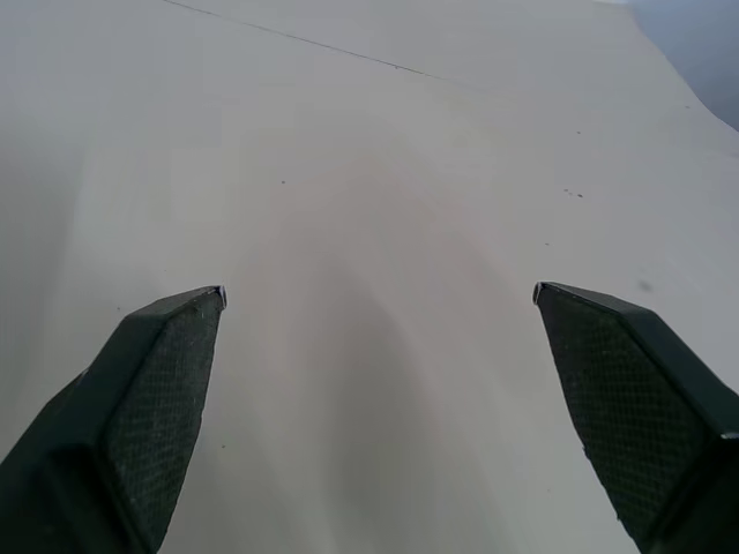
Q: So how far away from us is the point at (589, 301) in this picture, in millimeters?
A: Approximately 81 mm
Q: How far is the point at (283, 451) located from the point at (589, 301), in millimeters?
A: Approximately 77 mm
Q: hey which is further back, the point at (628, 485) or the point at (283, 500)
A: The point at (283, 500)
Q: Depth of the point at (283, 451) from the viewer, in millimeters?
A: Approximately 110 mm
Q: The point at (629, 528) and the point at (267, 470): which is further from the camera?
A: The point at (267, 470)
